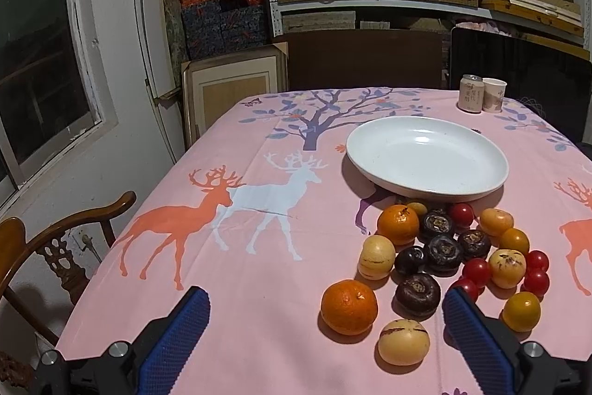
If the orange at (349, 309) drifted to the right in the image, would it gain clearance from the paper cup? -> no
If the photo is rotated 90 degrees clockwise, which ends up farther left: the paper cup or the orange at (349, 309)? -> the orange
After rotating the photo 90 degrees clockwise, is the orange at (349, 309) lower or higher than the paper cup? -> higher
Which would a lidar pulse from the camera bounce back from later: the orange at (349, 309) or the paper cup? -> the paper cup
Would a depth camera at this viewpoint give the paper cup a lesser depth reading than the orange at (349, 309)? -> no
